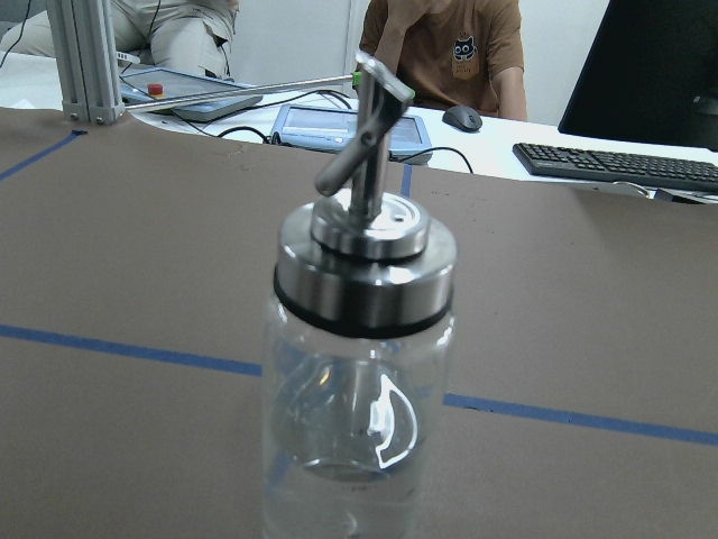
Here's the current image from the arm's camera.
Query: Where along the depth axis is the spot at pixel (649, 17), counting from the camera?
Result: 25.6 inches
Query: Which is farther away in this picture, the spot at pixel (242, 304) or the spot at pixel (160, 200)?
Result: The spot at pixel (160, 200)
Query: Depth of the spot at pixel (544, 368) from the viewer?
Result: 14.1 inches
